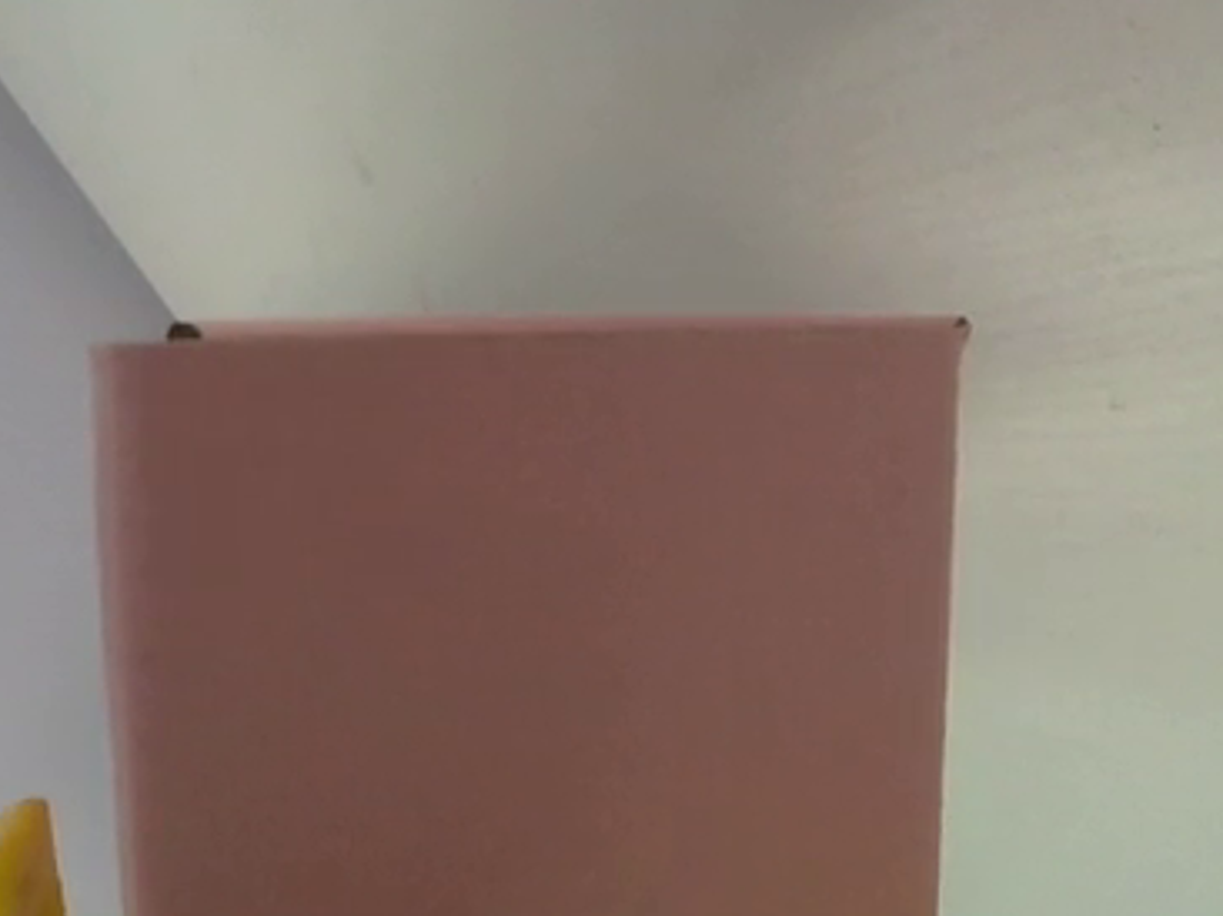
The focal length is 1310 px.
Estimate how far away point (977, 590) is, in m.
0.25
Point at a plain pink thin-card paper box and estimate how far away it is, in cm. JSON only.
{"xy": [529, 636], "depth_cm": 6.4}
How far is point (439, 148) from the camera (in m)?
0.32
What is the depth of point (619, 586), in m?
0.06
